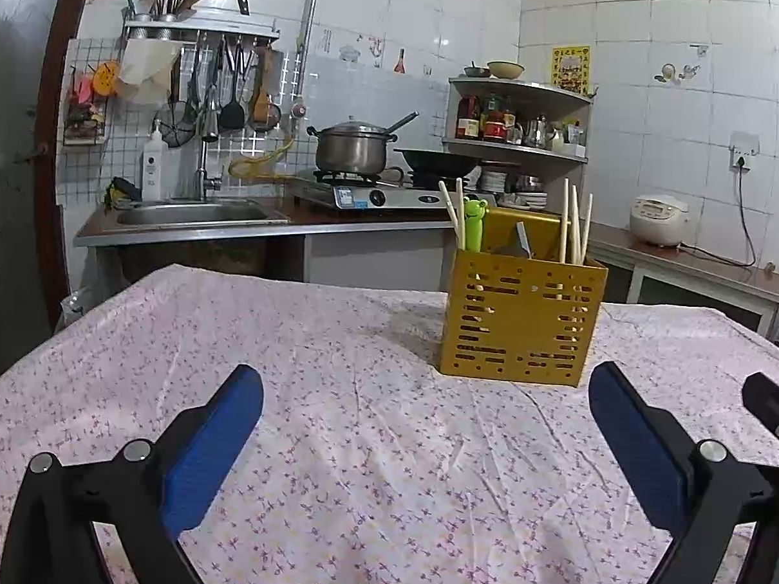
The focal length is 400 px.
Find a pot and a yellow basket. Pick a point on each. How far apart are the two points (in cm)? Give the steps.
Pot: pixel (350, 147), depth: about 123.1 cm
Yellow basket: pixel (518, 318), depth: about 37.1 cm
Offset in the image plane: about 52.3 cm
Depth offset = 123.1 - 37.1 = 86.0 cm
Straight-line distance = sqrt(offset in the image plane^2 + depth offset^2) = sqrt(52.3^2 + 86.0^2) = 100.7 cm
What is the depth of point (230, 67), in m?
1.162
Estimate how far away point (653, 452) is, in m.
0.069
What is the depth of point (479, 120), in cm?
190.2
